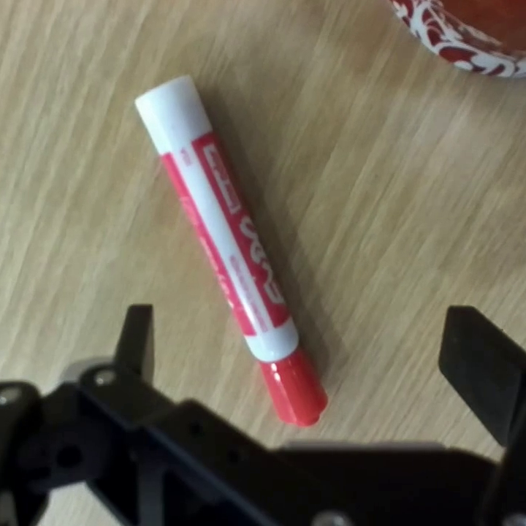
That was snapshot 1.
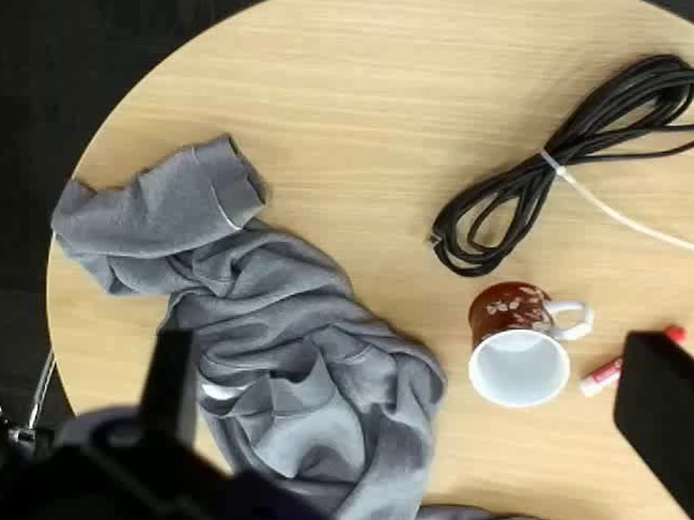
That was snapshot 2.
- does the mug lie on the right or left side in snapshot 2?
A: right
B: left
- A
